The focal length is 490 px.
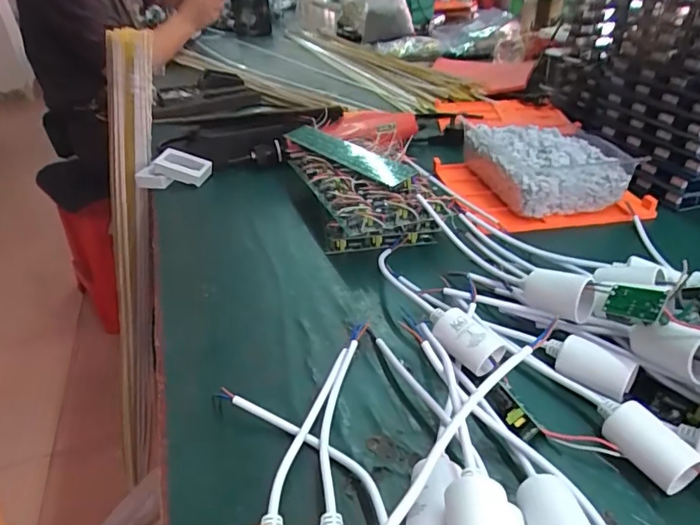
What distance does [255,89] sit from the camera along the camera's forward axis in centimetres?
102.1

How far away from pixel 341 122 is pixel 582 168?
313 mm

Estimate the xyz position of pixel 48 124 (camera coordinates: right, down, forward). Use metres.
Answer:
(-0.829, -0.380, 1.338)

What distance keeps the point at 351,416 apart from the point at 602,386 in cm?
15.9

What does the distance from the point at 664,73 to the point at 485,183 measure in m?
0.20

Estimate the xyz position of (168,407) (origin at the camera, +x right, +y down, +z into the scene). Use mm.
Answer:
(-125, 100, 336)

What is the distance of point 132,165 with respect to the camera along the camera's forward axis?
0.61 meters

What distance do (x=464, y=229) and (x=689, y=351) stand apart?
231mm

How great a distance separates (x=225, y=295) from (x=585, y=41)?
62.5 centimetres

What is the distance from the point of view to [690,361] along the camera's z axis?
27.0 centimetres

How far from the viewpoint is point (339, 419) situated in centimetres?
30.5

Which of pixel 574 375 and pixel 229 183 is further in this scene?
pixel 229 183

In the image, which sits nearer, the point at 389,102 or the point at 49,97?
the point at 389,102

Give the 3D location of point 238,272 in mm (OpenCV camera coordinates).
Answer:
(-106, 10, 460)

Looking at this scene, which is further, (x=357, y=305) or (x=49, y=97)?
(x=49, y=97)

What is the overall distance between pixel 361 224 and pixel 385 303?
0.08m

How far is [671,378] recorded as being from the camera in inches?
11.38

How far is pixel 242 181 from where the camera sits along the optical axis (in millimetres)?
656

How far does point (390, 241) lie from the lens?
0.47 meters

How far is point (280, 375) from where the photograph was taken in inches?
13.32

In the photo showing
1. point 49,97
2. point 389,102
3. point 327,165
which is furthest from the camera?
point 49,97

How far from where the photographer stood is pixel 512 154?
0.52m

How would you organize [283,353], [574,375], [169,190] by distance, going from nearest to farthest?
[574,375]
[283,353]
[169,190]
